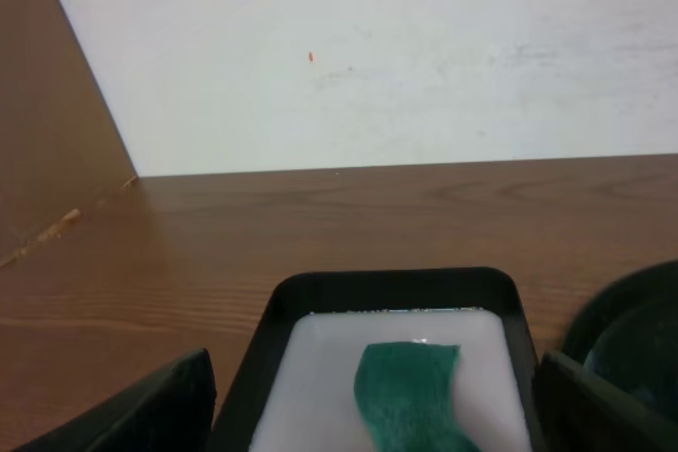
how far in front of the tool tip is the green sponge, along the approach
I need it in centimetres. ~11.7 cm
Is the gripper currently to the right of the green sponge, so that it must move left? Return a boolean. false
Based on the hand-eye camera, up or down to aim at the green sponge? down
